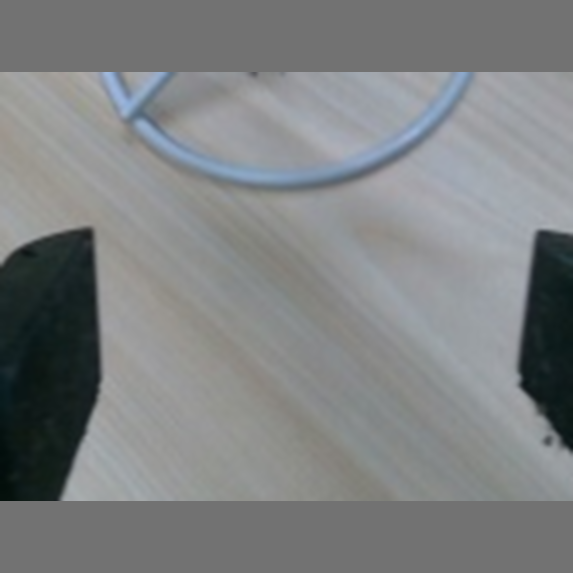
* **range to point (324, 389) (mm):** 224
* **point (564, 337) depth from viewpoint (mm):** 93
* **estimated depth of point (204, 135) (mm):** 248
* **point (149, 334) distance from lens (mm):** 231
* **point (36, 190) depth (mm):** 247
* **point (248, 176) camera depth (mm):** 240
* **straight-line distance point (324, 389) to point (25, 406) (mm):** 158
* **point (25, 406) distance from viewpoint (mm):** 72
